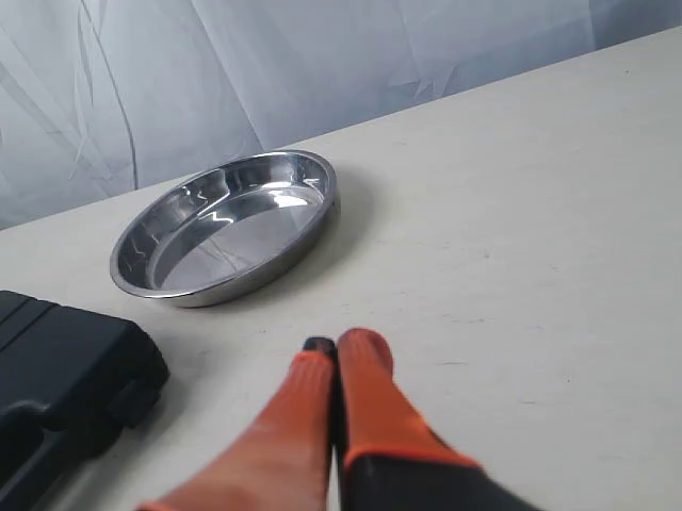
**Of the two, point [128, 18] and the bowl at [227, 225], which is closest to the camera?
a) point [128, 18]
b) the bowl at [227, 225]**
b) the bowl at [227, 225]

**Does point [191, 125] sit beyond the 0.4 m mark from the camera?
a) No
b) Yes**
b) Yes

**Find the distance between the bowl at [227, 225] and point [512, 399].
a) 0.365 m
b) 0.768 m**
a) 0.365 m

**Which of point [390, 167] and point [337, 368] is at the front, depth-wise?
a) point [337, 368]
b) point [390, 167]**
a) point [337, 368]

